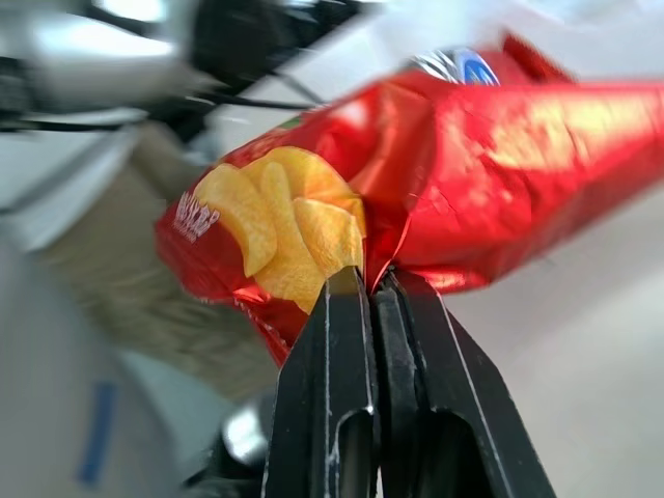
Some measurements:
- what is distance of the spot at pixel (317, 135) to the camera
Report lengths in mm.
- 114 millimetres
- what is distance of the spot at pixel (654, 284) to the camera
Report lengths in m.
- 0.174 metres
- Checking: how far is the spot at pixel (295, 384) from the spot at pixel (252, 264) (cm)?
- 6.7 centimetres
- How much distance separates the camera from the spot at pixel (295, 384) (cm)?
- 6.1 centimetres
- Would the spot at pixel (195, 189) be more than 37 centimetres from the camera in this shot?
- No
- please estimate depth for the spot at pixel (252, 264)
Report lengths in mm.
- 124 millimetres
